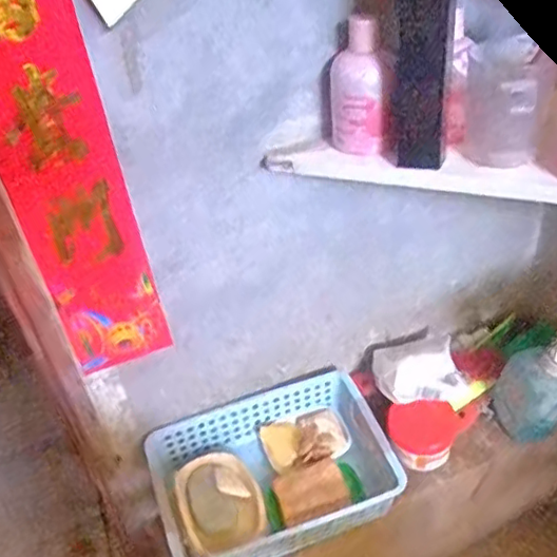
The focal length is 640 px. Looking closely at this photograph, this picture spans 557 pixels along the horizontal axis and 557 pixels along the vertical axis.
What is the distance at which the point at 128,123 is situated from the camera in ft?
1.82

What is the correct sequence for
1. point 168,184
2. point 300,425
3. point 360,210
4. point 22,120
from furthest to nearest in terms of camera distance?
point 300,425
point 360,210
point 168,184
point 22,120

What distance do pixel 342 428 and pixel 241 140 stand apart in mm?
405

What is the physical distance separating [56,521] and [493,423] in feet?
3.56

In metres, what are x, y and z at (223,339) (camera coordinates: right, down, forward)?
(-0.065, 0.070, 0.751)

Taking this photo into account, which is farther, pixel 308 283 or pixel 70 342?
pixel 308 283

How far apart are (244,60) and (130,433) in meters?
0.46

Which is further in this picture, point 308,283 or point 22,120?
point 308,283

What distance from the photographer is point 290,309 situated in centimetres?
76.5

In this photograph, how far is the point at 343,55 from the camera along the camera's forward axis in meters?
0.56

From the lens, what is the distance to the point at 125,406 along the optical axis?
0.75 metres

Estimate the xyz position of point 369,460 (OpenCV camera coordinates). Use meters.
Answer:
(0.113, 0.225, 0.806)

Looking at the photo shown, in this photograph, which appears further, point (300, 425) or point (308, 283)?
point (300, 425)

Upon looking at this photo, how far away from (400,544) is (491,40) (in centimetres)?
59.6

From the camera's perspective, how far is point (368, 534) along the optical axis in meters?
0.78

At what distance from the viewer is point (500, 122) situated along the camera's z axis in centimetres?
50.5

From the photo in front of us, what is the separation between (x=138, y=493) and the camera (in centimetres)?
85.2

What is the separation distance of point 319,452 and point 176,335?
0.23 metres

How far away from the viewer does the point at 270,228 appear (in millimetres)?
671

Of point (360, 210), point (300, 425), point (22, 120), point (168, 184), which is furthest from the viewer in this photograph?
point (300, 425)

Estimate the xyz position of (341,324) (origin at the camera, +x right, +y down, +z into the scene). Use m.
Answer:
(0.079, 0.057, 0.811)

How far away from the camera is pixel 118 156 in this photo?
1.877 feet

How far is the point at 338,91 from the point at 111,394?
41.3cm
